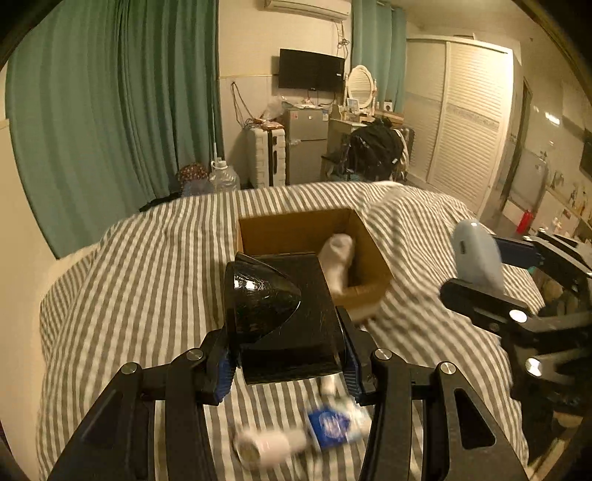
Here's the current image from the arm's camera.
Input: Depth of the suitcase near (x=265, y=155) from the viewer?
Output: It's 6.0 ft away.
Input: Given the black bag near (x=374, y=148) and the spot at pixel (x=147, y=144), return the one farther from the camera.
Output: I'd go with the spot at pixel (x=147, y=144).
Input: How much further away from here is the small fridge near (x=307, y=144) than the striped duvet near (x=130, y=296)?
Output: Roughly 5.5 ft.
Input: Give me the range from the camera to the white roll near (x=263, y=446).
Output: Close to 0.5 ft.
